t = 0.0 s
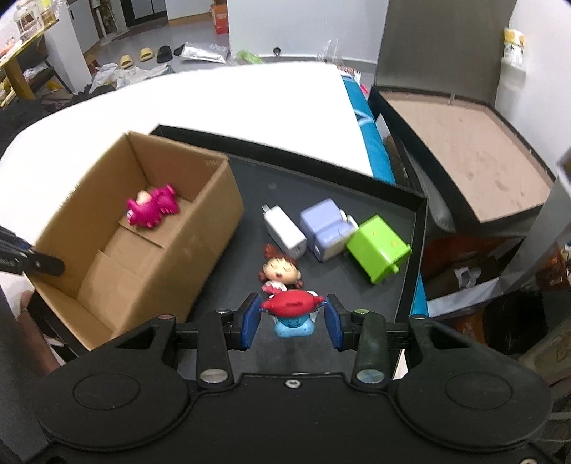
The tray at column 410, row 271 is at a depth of 11.1 inches.
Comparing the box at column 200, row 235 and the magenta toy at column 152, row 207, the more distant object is the magenta toy.
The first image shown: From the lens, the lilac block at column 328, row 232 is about 10.5 inches away.
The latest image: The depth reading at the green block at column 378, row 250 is 9.9 inches.
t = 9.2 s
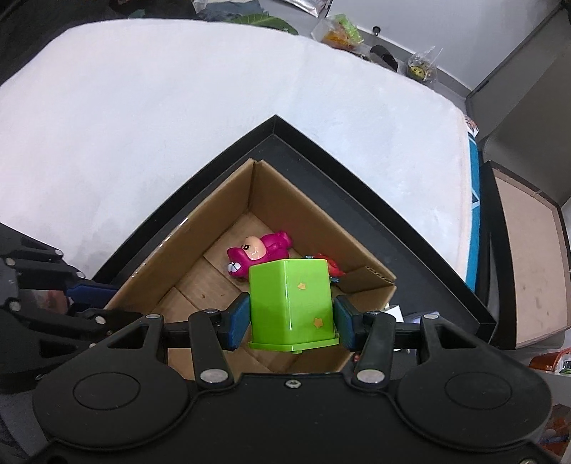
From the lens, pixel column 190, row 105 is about 13.1 inches away.
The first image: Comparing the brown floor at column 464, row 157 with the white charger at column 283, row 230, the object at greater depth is the brown floor.
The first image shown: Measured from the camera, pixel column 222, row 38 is 62.6 inches away.
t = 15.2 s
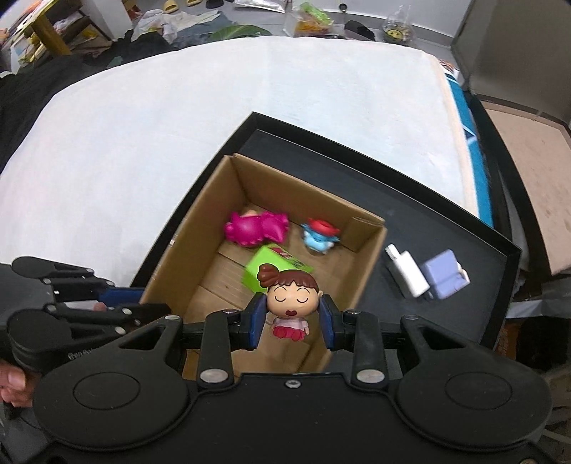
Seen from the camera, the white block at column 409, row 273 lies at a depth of 10.4 inches.
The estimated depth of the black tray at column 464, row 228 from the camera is 12.1 inches.
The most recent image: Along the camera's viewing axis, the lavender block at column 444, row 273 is 10.0 inches out.
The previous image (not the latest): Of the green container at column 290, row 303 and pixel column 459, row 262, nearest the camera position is the green container at column 290, row 303.
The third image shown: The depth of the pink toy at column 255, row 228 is 11.0 inches.
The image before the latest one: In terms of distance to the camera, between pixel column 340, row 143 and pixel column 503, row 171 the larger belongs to pixel column 503, row 171.
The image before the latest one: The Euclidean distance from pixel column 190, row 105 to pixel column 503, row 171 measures 23.8 inches.
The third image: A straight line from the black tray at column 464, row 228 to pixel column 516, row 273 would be 3.9 inches long.
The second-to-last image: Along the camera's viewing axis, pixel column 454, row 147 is 15.4 inches out.
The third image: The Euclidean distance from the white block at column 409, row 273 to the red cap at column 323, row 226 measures 4.2 inches.
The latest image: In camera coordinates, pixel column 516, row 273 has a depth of 10.1 inches.
